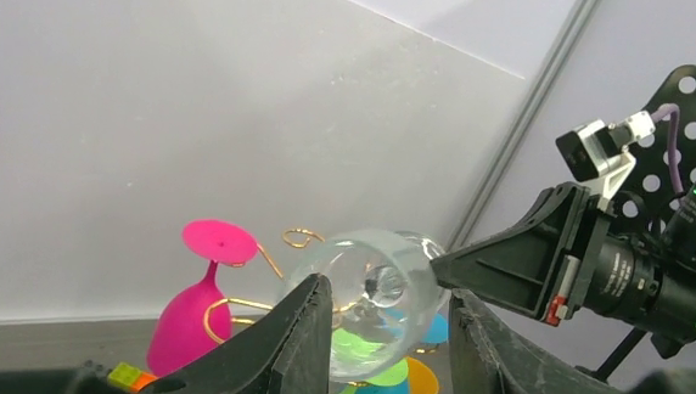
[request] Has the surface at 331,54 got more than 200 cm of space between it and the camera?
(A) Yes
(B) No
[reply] B
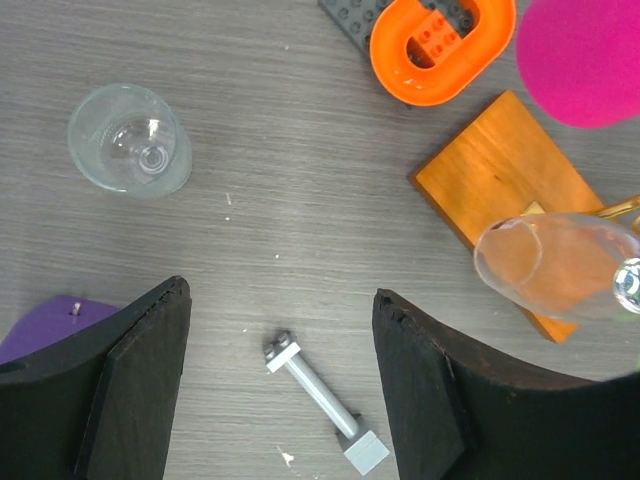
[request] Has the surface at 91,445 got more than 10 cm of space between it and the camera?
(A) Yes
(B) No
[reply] B
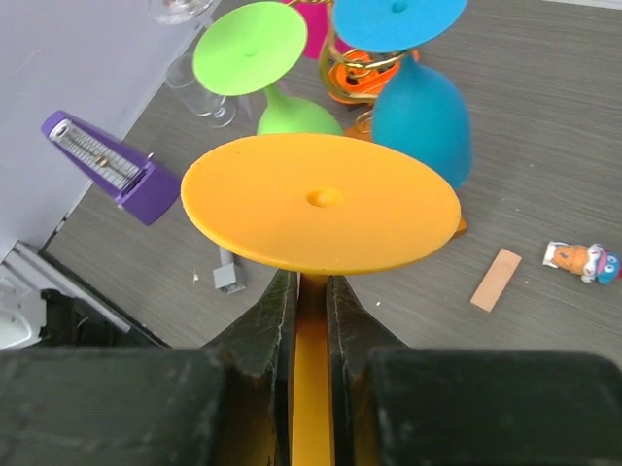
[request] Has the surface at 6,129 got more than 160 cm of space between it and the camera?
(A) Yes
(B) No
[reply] B
